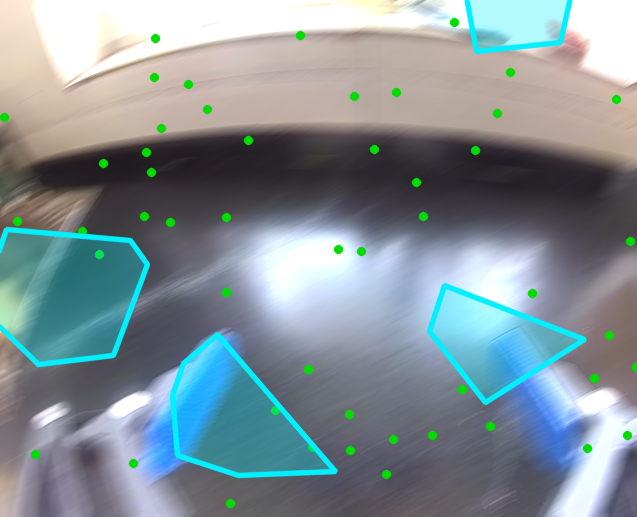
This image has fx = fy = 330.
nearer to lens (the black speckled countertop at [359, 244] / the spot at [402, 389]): The spot at [402, 389]
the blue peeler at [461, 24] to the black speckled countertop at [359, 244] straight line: 0.254 m
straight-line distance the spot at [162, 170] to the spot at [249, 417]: 0.368 m
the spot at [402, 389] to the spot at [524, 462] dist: 0.121 m
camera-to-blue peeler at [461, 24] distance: 0.243 m
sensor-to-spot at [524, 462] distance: 0.179 m
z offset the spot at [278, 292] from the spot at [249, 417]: 0.064 m
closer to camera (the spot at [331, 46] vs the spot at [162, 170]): The spot at [331, 46]
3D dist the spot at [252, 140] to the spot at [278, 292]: 0.206 m
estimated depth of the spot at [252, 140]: 0.389 m
